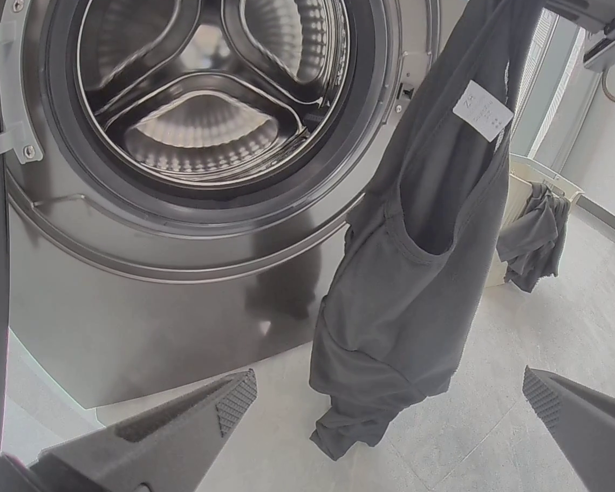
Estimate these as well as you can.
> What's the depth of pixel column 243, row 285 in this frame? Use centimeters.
Approximately 37.4 cm.
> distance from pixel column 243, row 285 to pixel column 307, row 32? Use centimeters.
Approximately 47.3 cm.
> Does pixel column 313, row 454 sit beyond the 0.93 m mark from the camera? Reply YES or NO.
NO.
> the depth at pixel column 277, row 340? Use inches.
Approximately 18.9 in.
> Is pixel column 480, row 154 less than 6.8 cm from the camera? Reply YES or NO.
NO.
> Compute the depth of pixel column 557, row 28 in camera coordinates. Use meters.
Approximately 0.977 m.
